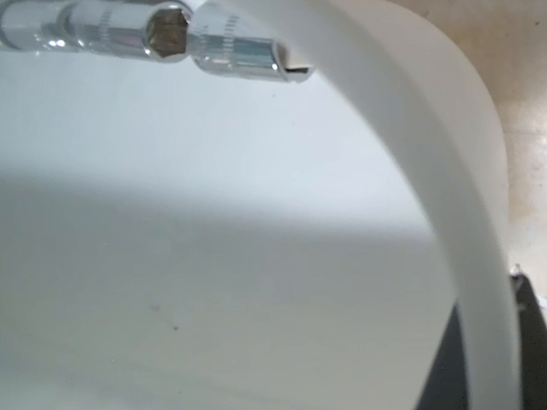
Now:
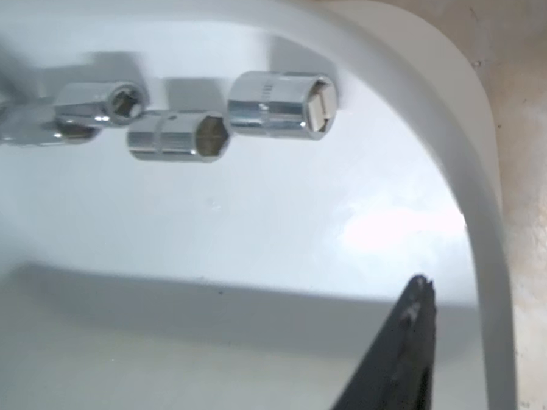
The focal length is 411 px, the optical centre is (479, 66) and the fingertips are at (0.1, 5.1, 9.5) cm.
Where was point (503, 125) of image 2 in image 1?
[541, 21]
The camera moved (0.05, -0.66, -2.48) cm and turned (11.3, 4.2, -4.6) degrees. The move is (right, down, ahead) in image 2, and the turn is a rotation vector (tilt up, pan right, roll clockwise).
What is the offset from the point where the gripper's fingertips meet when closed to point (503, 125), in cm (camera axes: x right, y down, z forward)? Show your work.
Same point in image 1: (541, 21)
Lens distortion: small, but non-square pixels can throw off triangulation
Depth by eye ≈ 13.5 cm
Right of the camera = (x − centre x) × depth / focal length = (503 − 479) × 13.5 / 411 = 0.8 cm
Down from the camera = (y − centre y) × depth / focal length = (125 − 66) × 13.5 / 411 = 1.9 cm
From the fingertips = (right, down, depth) − fingertips = (0.8, 1.9, 13.5) − (0.1, 5.1, 9.5) = (0.7, -3.2, 4.0) cm
Between the fingers? no
